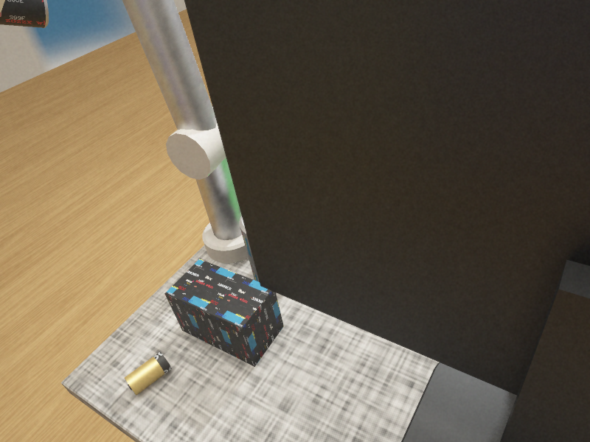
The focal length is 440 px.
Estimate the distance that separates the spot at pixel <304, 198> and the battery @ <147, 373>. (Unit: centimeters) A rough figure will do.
~33 cm
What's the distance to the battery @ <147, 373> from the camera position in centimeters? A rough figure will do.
~54 cm
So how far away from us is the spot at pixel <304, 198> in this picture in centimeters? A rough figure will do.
~36 cm
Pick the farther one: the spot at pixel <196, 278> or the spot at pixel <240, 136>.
The spot at pixel <196, 278>
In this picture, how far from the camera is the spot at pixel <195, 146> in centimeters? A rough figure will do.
~57 cm
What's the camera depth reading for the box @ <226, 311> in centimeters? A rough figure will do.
~52 cm
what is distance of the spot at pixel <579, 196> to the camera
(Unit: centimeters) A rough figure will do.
~23 cm
